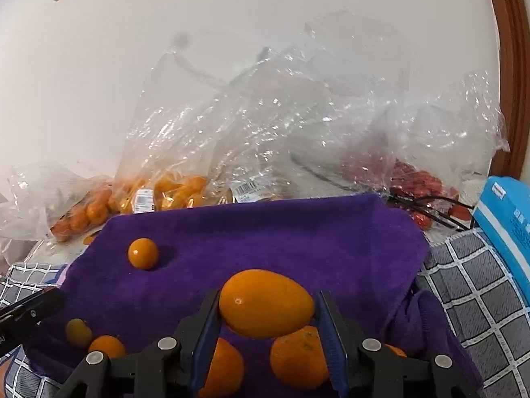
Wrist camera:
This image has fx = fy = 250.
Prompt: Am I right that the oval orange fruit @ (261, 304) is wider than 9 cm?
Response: no

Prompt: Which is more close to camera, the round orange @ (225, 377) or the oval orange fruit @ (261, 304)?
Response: The closer one is the oval orange fruit.

